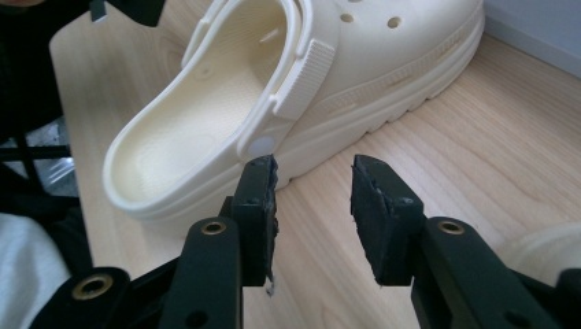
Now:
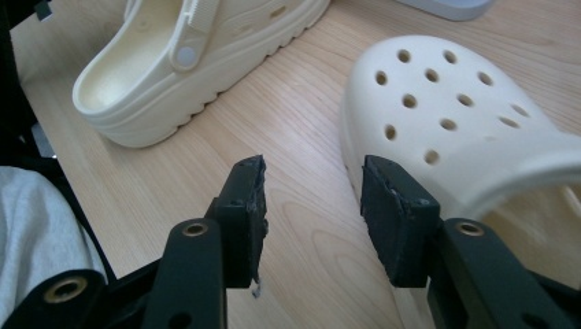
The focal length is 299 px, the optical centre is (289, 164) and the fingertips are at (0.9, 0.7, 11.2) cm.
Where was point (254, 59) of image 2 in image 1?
[347, 139]
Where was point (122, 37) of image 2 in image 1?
[175, 90]
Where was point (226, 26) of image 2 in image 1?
[324, 105]
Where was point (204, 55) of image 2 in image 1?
[285, 140]
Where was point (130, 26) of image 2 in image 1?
[188, 76]
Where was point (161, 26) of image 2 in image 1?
[228, 76]
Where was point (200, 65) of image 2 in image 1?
[276, 152]
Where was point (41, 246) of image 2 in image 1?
out of view
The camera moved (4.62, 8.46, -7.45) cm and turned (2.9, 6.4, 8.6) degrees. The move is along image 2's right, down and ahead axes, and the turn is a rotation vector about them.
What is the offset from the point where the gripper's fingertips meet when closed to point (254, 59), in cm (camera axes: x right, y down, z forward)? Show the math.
Match in image 1: (347, 139)
Lens distortion: small
Corrected for the turn = (347, 139) rotated by (-2.9, -6.4, -8.6) degrees = (310, 149)
Shift in y = 149 - 59 = 90 px
Pixels from centre = 149 - 164 = -15 px
Depth = (focal length × move down - pixels from centre × move ahead) / shift = (299 × 8.46 - (-15) × (-7.45)) / 90 = (2529.54 - 111.75) / 90 = 2417.79 / 90 = 26.9 cm
Right of the camera = (x - centre x) × depth / focal length = (254 - 289) × 26.9 / 299 = -3.1 cm
Down from the camera = (y - centre y) × depth / focal length = (59 - 164) × 26.9 / 299 = -9.4 cm
Offset = (right, down, depth) - fingertips = (-3.1, -9.4, 26.9) - (0.9, 0.7, 11.2) = (-4.0, -10.1, 15.7) cm
Between the fingers? no
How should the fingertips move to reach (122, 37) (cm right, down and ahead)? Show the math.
Match in image 1: (175, 90)
Lens distortion: small
Corrected for the turn = (175, 90) rotated by (-2.9, -6.4, -8.6) degrees = (127, 123)
Shift in y = 123 - 37 = 86 px
Pixels from centre = 123 - 164 = -41 px
Depth = (focal length × move down - pixels from centre × move ahead) / shift = (299 × 8.46 - (-41) × (-7.45)) / 86 = (2529.54 - 305.45) / 86 = 2224.09 / 86 = 25.9 cm
Right of the camera ≈ -14.7 cm
Down from the camera ≈ -11.0 cm
Offset = (right, down, depth) - fingertips = (-14.7, -11.0, 25.9) - (0.9, 0.7, 11.2) = (-15.6, -11.7, 14.7) cm
Between the fingers? no
